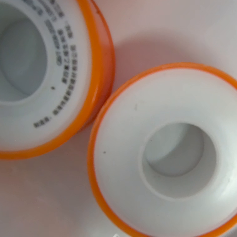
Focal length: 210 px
Q: What is the distance between the camera and pixel x=32, y=169 (centimetres)? Round it.
A: approx. 12 centimeters
Q: Tell me if pixel x=79, y=41 is farther away than pixel x=46, y=217.
A: nope
Q: What depth would a depth sensor at the camera report for pixel x=74, y=103 (centimetres)? Round it.
A: approx. 8 centimeters
Q: From the camera, how far is pixel x=139, y=93 (centimetres)? Round it.
A: approx. 8 centimeters
